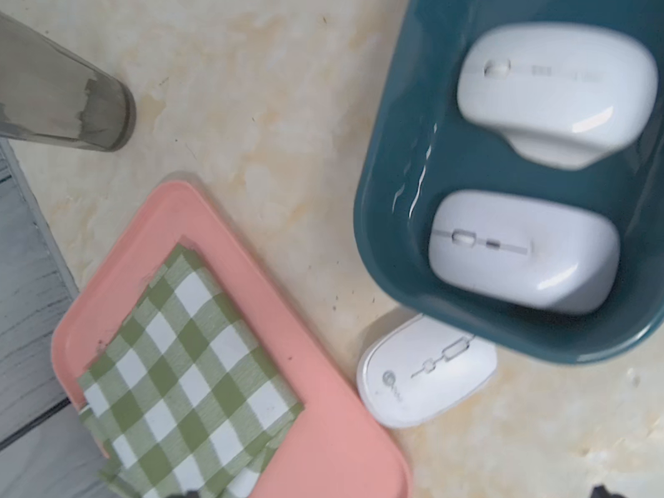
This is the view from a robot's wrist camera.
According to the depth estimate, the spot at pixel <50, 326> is 0.450m from the camera.
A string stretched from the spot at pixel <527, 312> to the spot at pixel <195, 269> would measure 0.241m.
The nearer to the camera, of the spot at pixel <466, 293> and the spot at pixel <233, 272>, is the spot at pixel <466, 293>.
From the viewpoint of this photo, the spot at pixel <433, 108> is 0.271m away.
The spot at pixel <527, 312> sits 0.237m from the camera.
